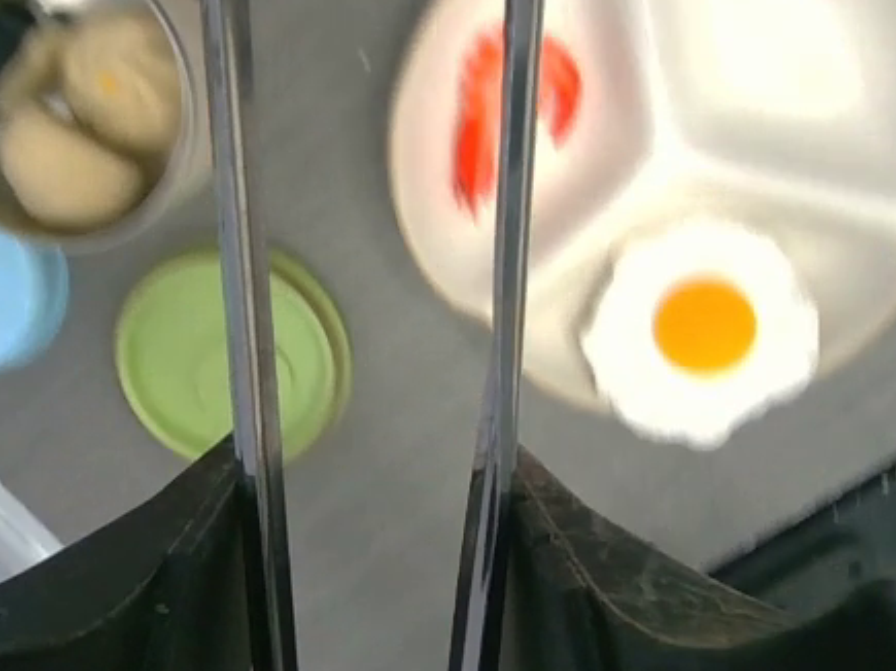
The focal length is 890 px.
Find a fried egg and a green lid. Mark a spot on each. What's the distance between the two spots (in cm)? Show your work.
Fried egg: at (699, 338), depth: about 35.7 cm
Green lid: at (171, 348), depth: about 42.0 cm
Difference in the image plane: about 22.7 cm
Depth difference = 42.0 - 35.7 = 6.3 cm
Distance = sqrt(difference in the image plane^2 + depth difference^2) = sqrt(22.7^2 + 6.3^2) = 23.6 cm
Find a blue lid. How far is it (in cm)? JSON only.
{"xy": [3, 272], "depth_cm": 40.6}
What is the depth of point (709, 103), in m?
0.337
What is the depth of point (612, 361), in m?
0.367
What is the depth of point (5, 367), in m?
0.448
